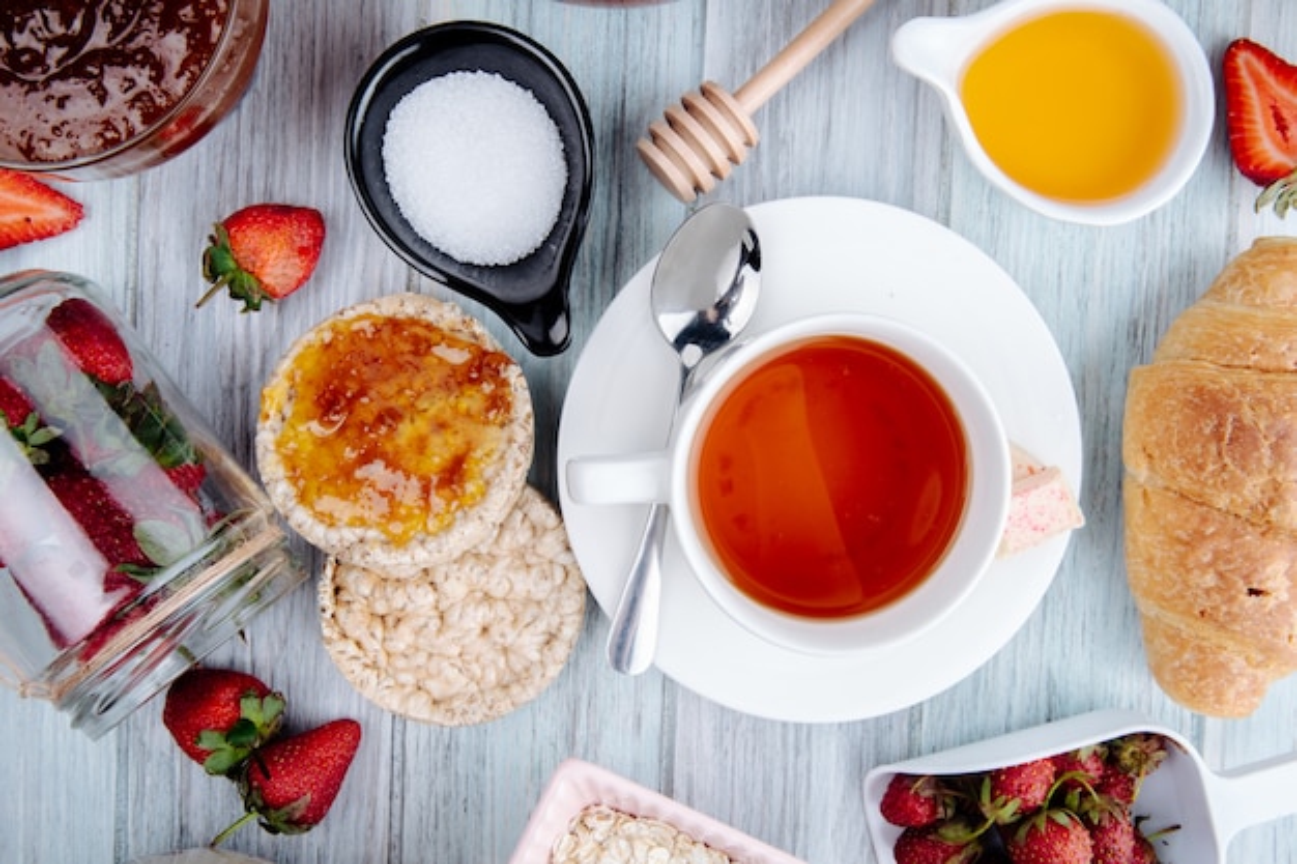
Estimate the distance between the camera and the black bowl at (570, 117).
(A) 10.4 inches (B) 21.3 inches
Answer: (B) 21.3 inches
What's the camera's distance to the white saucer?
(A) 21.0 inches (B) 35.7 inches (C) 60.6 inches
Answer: (A) 21.0 inches
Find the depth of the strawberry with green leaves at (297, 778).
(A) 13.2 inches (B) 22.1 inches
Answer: (B) 22.1 inches
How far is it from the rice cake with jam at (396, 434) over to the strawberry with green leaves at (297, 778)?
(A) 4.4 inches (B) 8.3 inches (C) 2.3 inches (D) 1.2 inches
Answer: (A) 4.4 inches
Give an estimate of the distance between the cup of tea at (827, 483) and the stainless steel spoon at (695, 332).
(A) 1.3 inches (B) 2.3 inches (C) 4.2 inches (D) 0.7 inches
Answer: (B) 2.3 inches
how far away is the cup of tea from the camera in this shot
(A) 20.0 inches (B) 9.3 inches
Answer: (A) 20.0 inches
